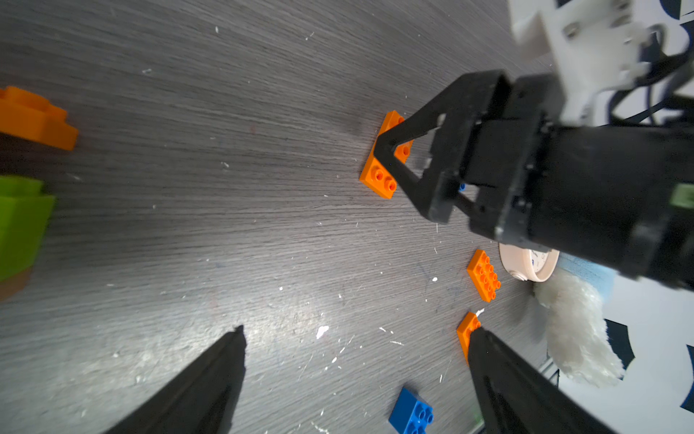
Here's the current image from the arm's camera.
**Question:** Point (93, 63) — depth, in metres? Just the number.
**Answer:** 0.111

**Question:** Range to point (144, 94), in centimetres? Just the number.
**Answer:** 12.1

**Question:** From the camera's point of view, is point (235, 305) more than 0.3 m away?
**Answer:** Nope.

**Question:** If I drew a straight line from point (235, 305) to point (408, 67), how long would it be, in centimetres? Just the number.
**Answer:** 23.1

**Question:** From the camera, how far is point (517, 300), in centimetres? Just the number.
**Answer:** 39.7

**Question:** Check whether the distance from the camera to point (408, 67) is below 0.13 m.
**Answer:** Nope.

